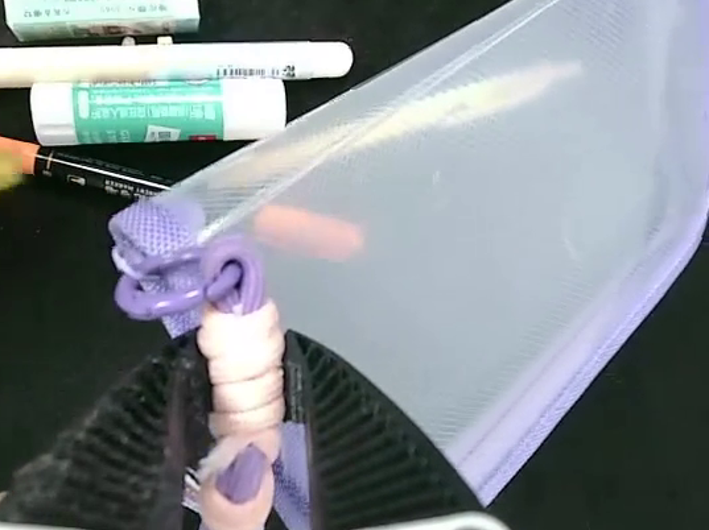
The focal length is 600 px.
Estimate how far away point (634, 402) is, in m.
0.256
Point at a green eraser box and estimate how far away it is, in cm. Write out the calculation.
Position in the image: (99, 1)
Edge pixels: (4, 7), (198, 1)
Size in the image = √((198 - 4)² + (7 - 1)²) = 194 px
Physical size ≈ 6.1 cm
Distance = focal length · physical size / size in the image = 600 · 6.1 / 194 = 18.9 cm
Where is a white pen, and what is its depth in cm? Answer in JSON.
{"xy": [130, 63], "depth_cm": 20.1}
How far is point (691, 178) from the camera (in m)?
0.235
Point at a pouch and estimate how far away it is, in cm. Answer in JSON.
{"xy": [497, 187], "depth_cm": 21.2}
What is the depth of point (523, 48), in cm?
21.7
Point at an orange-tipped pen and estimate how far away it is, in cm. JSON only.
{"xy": [89, 169], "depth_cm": 20.3}
